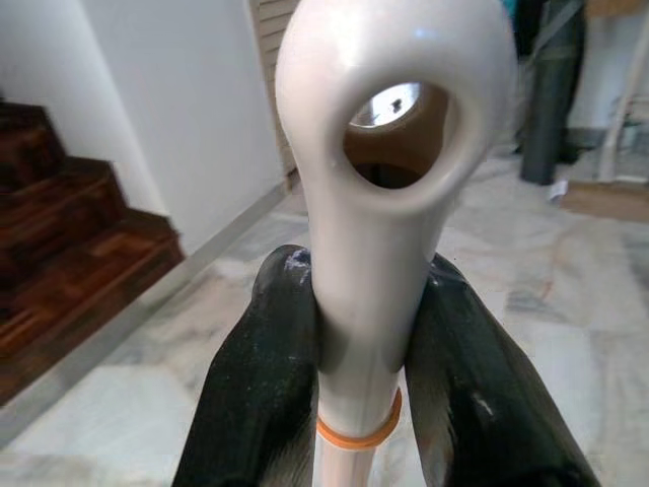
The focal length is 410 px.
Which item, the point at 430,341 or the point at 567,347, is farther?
the point at 567,347

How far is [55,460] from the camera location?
89.6 cm

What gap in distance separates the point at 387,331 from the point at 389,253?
0.019 metres

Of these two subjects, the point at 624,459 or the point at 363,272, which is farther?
the point at 624,459

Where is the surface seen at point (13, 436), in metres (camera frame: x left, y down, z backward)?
(0.730, 0.444, -0.948)

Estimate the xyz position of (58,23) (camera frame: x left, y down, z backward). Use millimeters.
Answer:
(623, -502, -938)

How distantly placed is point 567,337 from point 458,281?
1.086 metres

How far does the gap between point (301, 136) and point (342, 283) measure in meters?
0.025

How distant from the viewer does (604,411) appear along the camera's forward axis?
876 mm

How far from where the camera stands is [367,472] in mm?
129

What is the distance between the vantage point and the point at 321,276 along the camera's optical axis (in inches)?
2.84

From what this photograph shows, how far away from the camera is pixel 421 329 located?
2.97 inches

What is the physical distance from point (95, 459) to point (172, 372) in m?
0.233

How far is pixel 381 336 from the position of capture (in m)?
0.076

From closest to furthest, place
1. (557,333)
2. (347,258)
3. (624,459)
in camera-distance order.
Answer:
(347,258)
(624,459)
(557,333)

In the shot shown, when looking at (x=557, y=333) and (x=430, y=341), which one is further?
(x=557, y=333)

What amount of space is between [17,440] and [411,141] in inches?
48.63

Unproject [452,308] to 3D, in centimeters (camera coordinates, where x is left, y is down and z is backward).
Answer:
(-2.1, 1.1, -7.2)

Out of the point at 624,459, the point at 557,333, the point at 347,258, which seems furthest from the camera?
the point at 557,333

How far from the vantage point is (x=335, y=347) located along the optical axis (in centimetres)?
8.0

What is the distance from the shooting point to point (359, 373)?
85 mm

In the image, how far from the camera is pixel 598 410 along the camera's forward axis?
34.54 inches

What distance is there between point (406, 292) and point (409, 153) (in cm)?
2.3
